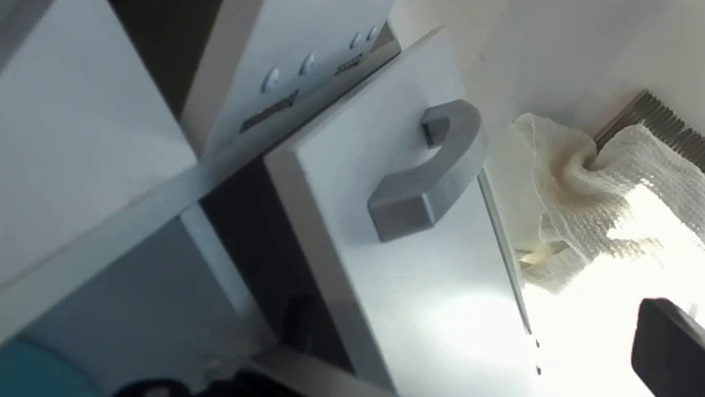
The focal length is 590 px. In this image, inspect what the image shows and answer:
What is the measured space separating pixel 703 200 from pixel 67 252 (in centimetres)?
41.5

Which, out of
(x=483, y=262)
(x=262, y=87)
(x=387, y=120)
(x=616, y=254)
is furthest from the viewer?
(x=616, y=254)

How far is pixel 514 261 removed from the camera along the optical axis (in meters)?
0.41

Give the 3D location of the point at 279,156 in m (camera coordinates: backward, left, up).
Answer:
(-0.140, 0.017, 0.010)

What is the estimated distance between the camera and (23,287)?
9.2 centimetres

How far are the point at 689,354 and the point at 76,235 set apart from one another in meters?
0.13

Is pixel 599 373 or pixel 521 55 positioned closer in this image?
pixel 521 55

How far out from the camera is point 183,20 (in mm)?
286

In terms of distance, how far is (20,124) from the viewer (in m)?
0.10

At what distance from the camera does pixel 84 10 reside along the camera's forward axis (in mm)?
121

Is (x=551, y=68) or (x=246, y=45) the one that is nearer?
(x=246, y=45)

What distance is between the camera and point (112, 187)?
4.47 inches

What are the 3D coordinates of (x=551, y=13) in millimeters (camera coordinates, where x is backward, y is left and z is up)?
(-440, -146, 135)

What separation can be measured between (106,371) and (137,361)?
12 mm

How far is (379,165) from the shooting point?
0.19 m

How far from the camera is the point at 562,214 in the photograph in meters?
0.43

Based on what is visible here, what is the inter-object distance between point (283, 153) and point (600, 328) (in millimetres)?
420

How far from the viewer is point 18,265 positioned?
90 mm

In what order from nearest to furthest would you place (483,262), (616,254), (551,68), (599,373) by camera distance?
(483,262) < (616,254) < (551,68) < (599,373)

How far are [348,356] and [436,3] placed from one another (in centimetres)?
36.0

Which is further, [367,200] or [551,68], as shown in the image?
[551,68]

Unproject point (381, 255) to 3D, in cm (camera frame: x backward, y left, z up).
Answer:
(-17.2, -0.9, -1.7)

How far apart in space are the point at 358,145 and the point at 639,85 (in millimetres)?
345
